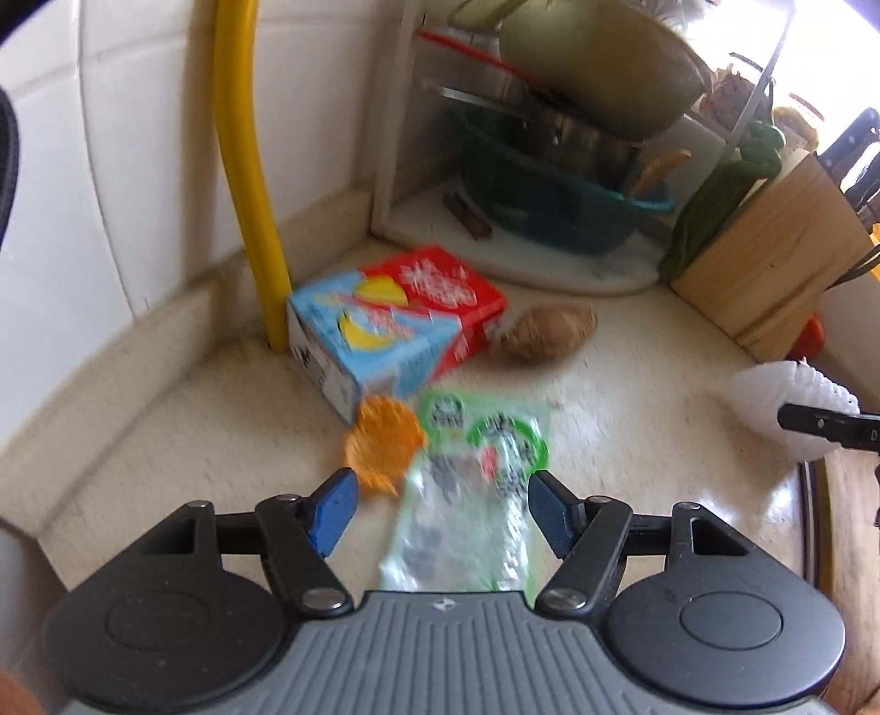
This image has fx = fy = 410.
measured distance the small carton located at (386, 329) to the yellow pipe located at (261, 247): 7 centimeters
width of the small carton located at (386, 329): 7 centimeters
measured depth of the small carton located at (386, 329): 20 centimeters
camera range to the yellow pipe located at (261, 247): 18 centimeters
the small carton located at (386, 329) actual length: 11 centimeters
